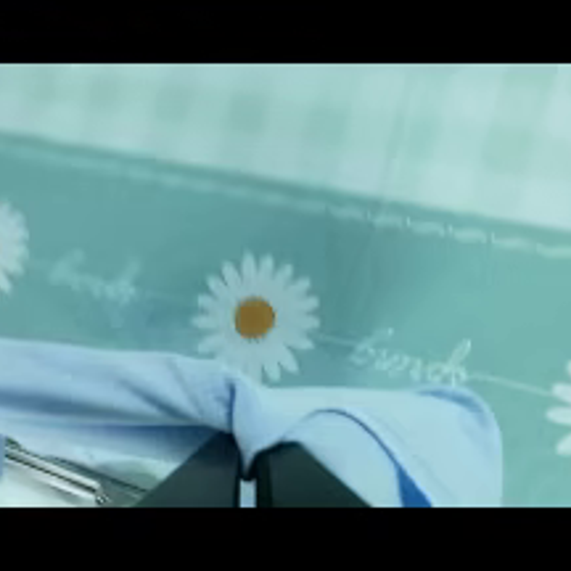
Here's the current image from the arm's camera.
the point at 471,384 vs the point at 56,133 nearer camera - the point at 471,384
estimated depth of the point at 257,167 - 55 cm
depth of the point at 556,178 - 51 cm
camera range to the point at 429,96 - 54 cm
